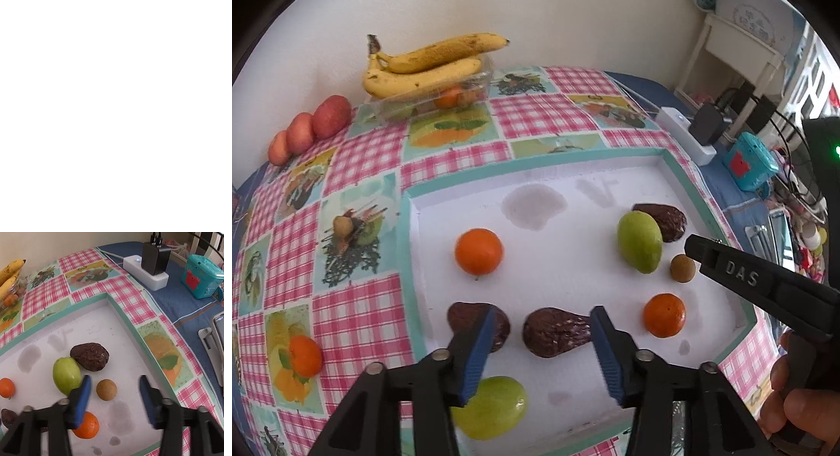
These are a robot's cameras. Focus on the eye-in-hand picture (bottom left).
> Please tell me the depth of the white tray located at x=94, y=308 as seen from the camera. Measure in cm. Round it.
About 21 cm.
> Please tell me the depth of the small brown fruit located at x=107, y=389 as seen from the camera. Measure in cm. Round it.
About 14 cm.
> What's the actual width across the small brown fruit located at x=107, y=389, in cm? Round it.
About 3 cm.
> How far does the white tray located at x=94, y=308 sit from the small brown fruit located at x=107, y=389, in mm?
About 136 mm.
